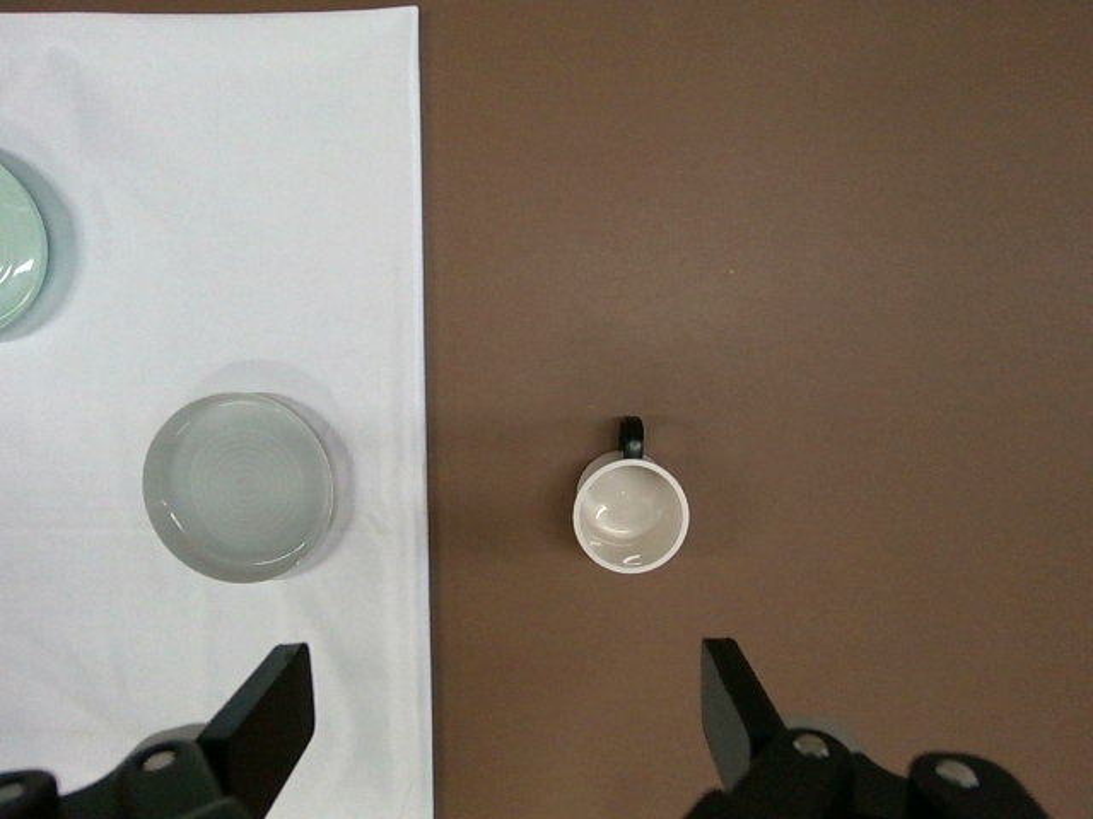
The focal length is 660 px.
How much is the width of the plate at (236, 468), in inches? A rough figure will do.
7 inches.
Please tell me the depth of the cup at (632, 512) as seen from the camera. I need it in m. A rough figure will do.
0.62 meters.
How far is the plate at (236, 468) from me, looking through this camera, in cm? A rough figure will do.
63 centimeters.
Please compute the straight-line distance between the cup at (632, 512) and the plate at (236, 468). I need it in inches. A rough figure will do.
15 inches.
